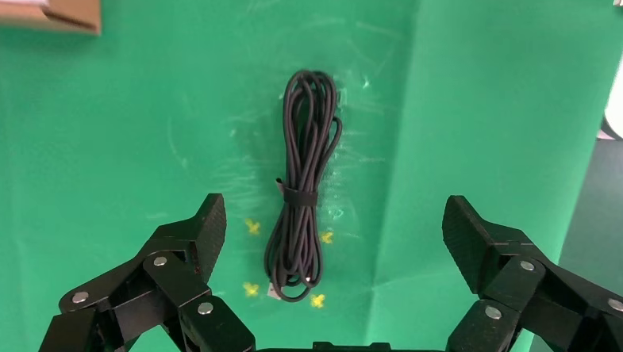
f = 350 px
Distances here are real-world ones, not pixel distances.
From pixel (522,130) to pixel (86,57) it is 35.3 cm.
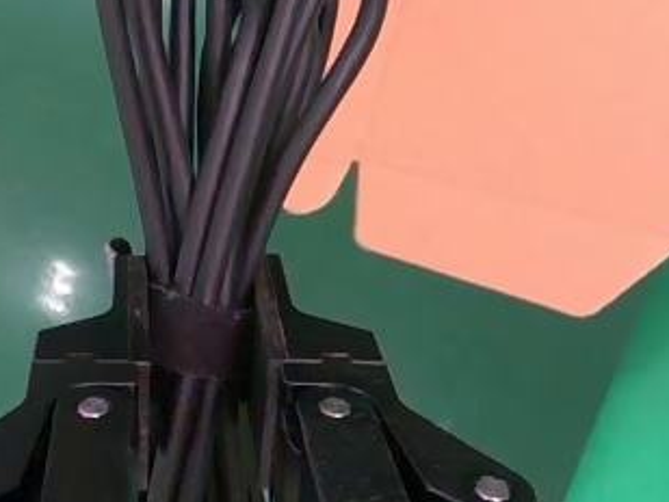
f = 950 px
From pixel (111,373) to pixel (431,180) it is 41.7 cm.
